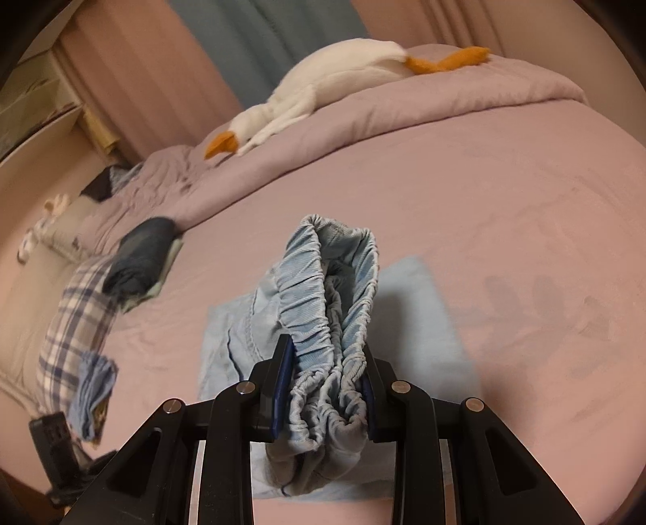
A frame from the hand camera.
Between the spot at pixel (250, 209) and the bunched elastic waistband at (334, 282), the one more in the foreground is the bunched elastic waistband at (334, 282).
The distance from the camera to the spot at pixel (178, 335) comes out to 34.3 centimetres.
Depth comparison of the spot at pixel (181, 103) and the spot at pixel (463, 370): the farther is the spot at pixel (181, 103).
